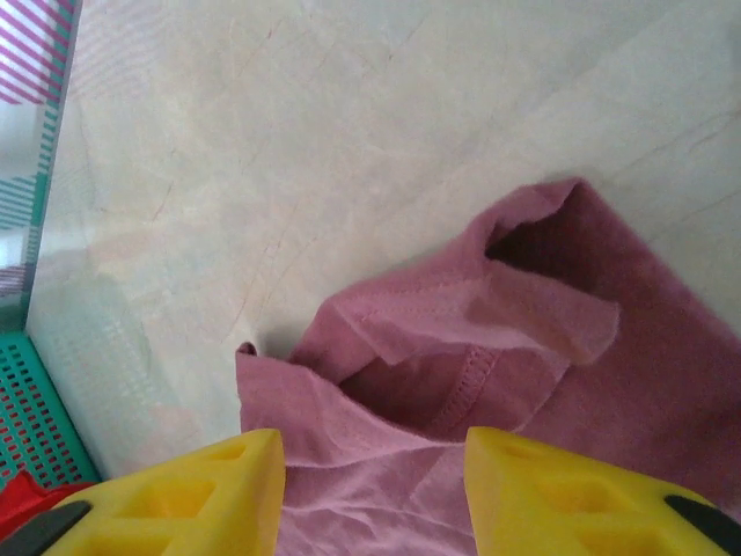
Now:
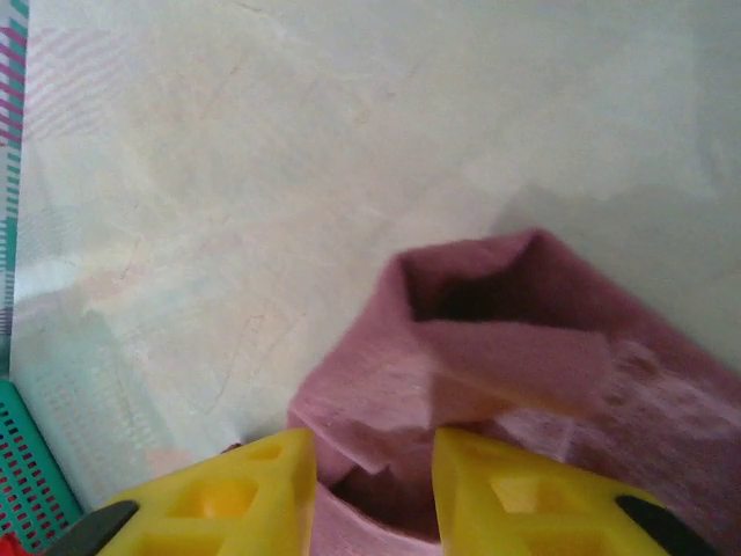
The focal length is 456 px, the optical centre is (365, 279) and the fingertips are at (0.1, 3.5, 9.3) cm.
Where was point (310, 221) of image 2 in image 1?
[325, 159]
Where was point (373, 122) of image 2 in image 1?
[377, 78]
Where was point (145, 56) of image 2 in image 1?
[190, 18]
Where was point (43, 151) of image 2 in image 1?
[86, 105]
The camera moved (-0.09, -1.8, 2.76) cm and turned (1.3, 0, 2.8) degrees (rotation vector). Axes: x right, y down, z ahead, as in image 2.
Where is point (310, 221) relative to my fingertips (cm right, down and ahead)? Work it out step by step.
In image 1: (325, 159)
Lens distortion: small
Corrected for the turn = (325, 159) rotated by (-1.3, 0, -2.8) degrees = (320, 172)
Disparity in y = 172 - 221 = -49 px
Pixels from centre = 172 - 279 = -107 px
Depth = (focal length × move down - pixels from centre × move ahead) / disparity = (456 × (-1.8) - (-107) × 2.76) / (-49) = (-820.8 - (-295.32)) / (-49) = -525.48 / (-49) = 10.7 cm
Right of the camera = (x - centre x) × depth / focal length = (310 - 365) × 10.7 / 456 = -1.3 cm
Down from the camera = (y - centre y) × depth / focal length = (221 - 279) × 10.7 / 456 = -1.4 cm
From the fingertips = (right, down, depth) - fingertips = (-1.3, -1.4, 10.7) - (0.1, 3.5, 9.3) = (-1.4, -4.9, 1.4) cm
Is that point where the fingertips would close? no
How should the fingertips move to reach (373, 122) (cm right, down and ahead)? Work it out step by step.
In image 1: (377, 78)
Lens distortion: small
Corrected for the turn = (377, 78) rotated by (-1.3, 0, -2.8) degrees = (367, 90)
Disparity in y = 90 - 122 = -32 px
Pixels from centre = 90 - 279 = -189 px
Depth = (focal length × move down - pixels from centre × move ahead) / disparity = (456 × (-1.8) - (-189) × 2.76) / (-32) = (-820.8 - (-521.64)) / (-32) = -299.16 / (-32) = 9.3 cm
Right of the camera = (x - centre x) × depth / focal length = (373 - 365) × 9.3 / 456 = 0.2 cm
Down from the camera = (y - centre y) × depth / focal length = (122 - 279) × 9.3 / 456 = -3.2 cm
From the fingertips = (right, down, depth) - fingertips = (0.2, -3.2, 9.3) - (0.1, 3.5, 9.3) = (0.1, -6.7, 0.0) cm
Is that point where the fingertips would close? no
